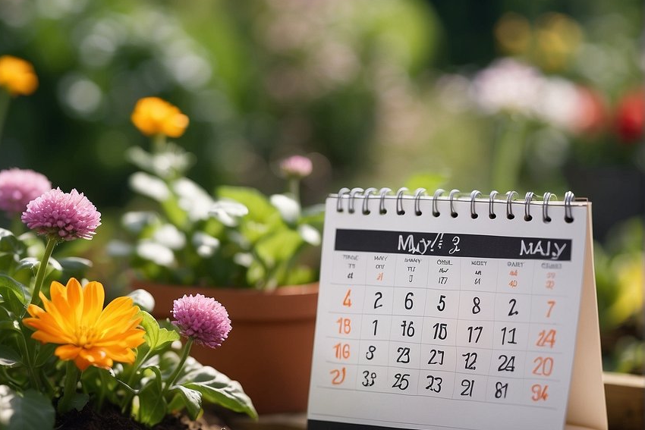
<question>Pick the nearer of the desk calendar and the terracotta pot at x=259, y=339.</question>
<answer>The desk calendar, by the look of it.</answer>
<question>Pick the nearer of the leafy plant in pot at x=228, y=258 and the calendar spiral binding.</question>
<answer>The calendar spiral binding, by the look of it.</answer>
<question>Pick the nearer of point x=448, y=362 and point x=271, y=410.</question>
<answer>Point x=448, y=362, by the look of it.</answer>
<question>Judging from the image, how far is the leafy plant in pot at x=228, y=258 from the terracotta pot at x=259, y=339? Use cm.</question>
<answer>Somewhere around 7.5 centimeters.</answer>
